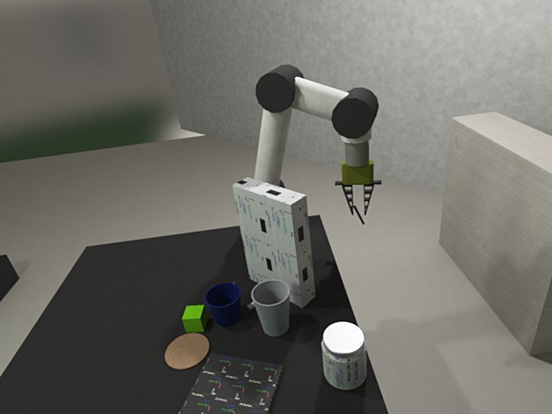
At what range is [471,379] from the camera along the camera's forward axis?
5.300 ft

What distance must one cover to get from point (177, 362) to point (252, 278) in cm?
30.9

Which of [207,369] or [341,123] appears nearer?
[207,369]

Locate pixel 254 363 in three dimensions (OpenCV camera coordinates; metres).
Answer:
(-0.045, 0.336, 0.819)

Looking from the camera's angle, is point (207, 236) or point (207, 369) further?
point (207, 236)

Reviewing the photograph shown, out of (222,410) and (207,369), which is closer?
(222,410)

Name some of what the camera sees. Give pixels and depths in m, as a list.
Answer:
- block (194, 319): 0.911 m
- cup (272, 313): 0.843 m
- box (276, 236): 0.906 m
- coaster (187, 351): 0.877 m

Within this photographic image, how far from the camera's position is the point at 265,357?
841 mm

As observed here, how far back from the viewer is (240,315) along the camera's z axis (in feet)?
3.13

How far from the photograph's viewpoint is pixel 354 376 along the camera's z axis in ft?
2.39

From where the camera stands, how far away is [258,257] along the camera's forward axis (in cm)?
100.6

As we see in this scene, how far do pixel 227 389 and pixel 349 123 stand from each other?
0.67 m

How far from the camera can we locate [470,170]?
1967 mm

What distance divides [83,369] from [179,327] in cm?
22.6

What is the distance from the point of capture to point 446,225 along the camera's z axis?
2.32 meters

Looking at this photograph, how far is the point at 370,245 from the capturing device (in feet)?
8.32

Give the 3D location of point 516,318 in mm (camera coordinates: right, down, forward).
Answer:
(1098, 509, 1741)

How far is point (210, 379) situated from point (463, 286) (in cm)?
176.2
